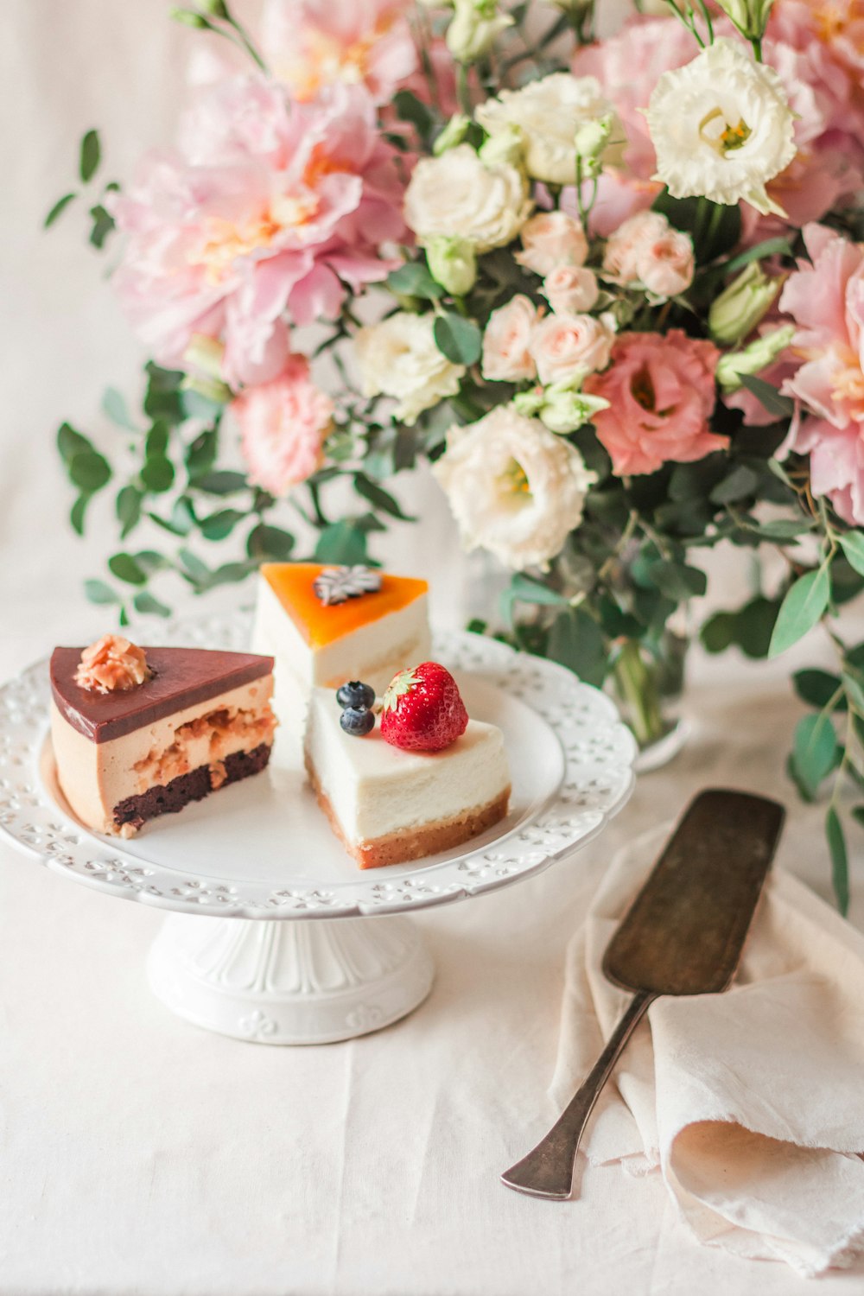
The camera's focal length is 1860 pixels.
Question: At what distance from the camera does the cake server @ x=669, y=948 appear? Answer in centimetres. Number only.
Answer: 79.9

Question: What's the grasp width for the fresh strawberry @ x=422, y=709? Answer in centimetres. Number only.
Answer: 3.5

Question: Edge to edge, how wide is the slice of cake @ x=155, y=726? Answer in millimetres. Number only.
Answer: 72

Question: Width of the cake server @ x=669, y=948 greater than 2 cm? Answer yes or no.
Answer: yes

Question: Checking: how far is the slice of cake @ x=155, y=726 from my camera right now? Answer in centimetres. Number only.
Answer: 76.9

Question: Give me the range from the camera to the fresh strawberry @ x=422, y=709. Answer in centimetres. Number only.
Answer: 73.9

